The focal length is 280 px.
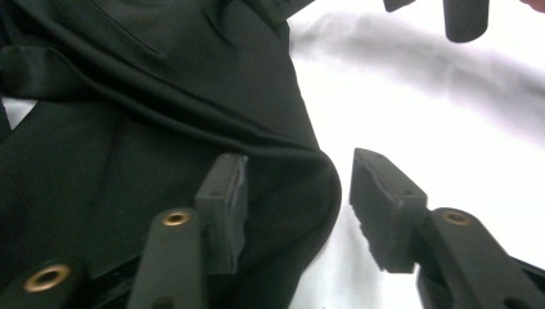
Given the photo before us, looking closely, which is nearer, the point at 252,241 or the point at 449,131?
the point at 252,241

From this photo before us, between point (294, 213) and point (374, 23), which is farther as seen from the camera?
point (374, 23)

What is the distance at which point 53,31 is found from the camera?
0.432 ft

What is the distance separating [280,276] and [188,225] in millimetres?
45

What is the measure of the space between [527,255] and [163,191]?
171 mm

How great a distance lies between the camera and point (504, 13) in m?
0.280

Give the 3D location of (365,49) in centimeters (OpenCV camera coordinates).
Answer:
(6.7, -7.4, 19.6)

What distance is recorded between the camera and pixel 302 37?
0.191 m

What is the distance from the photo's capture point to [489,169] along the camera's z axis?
15.9 cm

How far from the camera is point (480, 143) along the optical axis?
168 mm

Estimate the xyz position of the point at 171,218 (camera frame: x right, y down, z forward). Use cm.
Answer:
(-2.4, 1.5, 6.7)

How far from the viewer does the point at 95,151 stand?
0.396 ft

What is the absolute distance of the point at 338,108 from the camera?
0.535ft

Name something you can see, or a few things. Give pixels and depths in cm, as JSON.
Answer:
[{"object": "black garment", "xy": [160, 116], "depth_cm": 12.9}]

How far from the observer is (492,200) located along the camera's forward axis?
147 mm

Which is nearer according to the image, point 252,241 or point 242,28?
point 252,241

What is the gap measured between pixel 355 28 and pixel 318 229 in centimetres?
16.6

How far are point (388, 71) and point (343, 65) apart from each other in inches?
1.27
